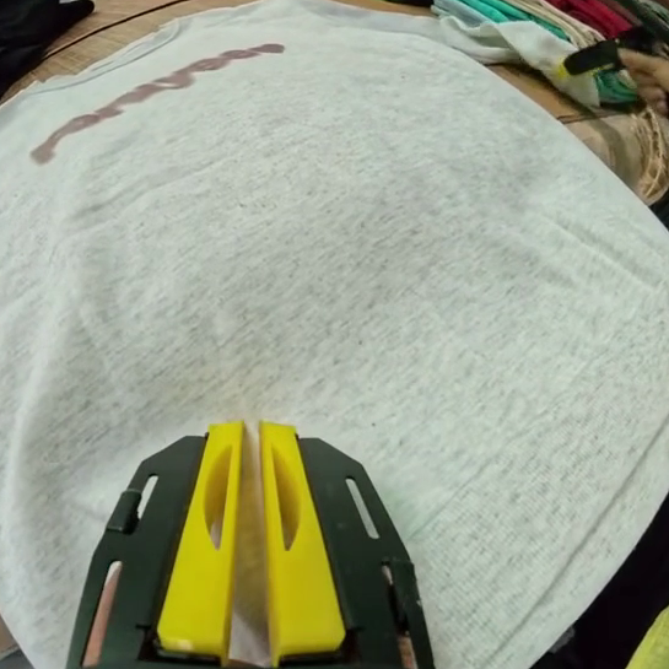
Is distance camera to the point at (97, 462) smaller than 0.09 m?
Options: Yes | No
=> No
Can you tell how far the point at (6, 302) is from the camera?
Options: 0.21 m | 0.15 m
=> 0.21 m
how far is it the point at (440, 275) to the point at (215, 269)
Options: 0.29 m | 0.16 m | 0.53 m
=> 0.16 m
Range to the point at (451, 357)?
Options: 0.22 m | 0.40 m
=> 0.22 m
Where along the depth axis is the point at (17, 161), counting from the camera?
Options: 0.12 m | 0.08 m | 0.31 m | 0.20 m
=> 0.31 m
Estimate how far from the lens the point at (451, 442) is.
Options: 0.28 m | 0.20 m | 0.40 m | 0.57 m
=> 0.20 m
What's the distance from my viewpoint to the point at (440, 275)?
Options: 0.25 m | 0.12 m
=> 0.25 m
Would you say the point at (215, 269) lies more than 0.3 m from where the camera is?
Options: No | Yes
=> No
